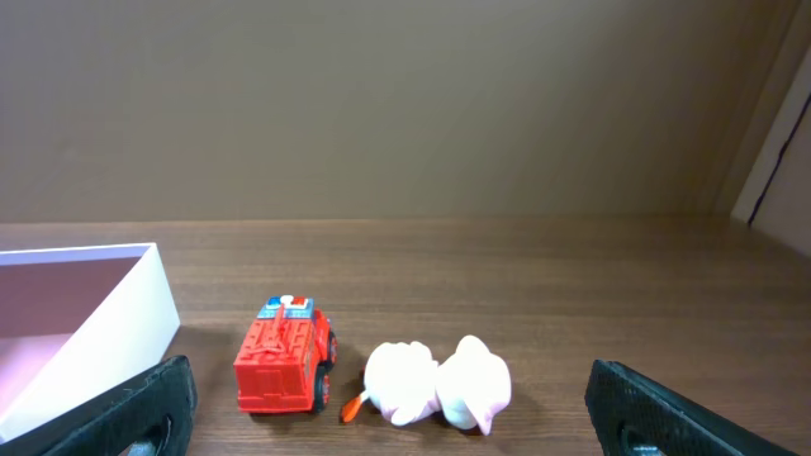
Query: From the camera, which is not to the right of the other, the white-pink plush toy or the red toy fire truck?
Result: The red toy fire truck
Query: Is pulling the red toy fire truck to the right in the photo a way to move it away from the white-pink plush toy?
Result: No
